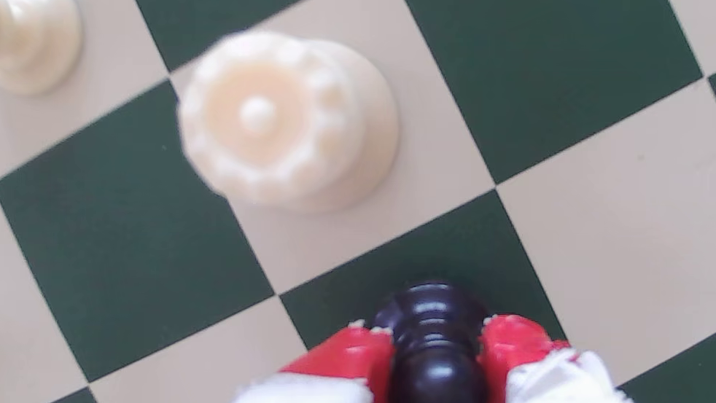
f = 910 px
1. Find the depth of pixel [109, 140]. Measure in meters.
0.138
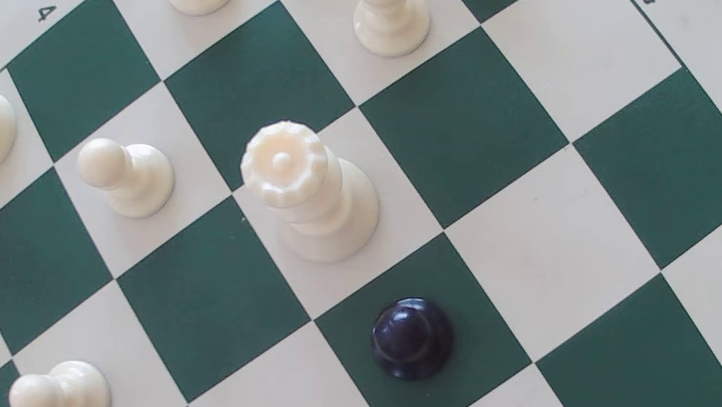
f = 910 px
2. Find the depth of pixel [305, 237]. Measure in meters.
0.205
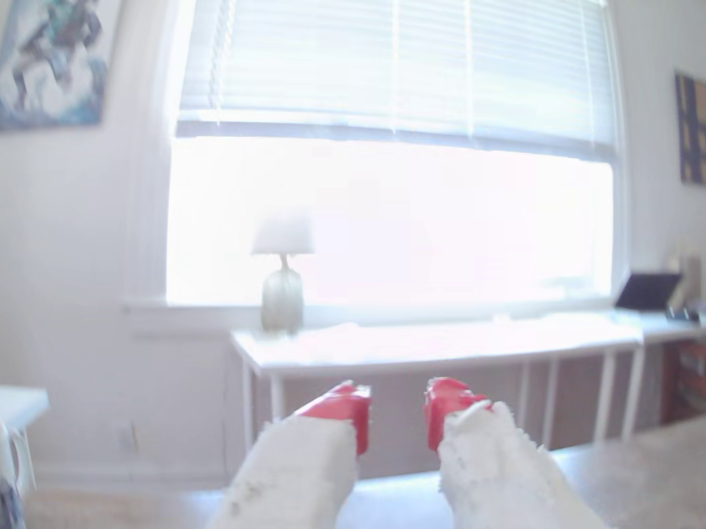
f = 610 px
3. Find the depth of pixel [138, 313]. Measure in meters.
1.711
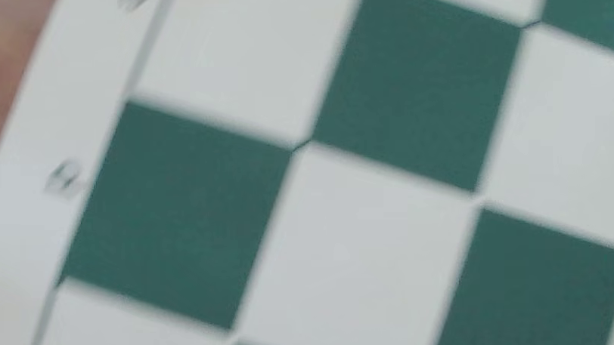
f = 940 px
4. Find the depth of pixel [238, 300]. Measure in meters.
0.177
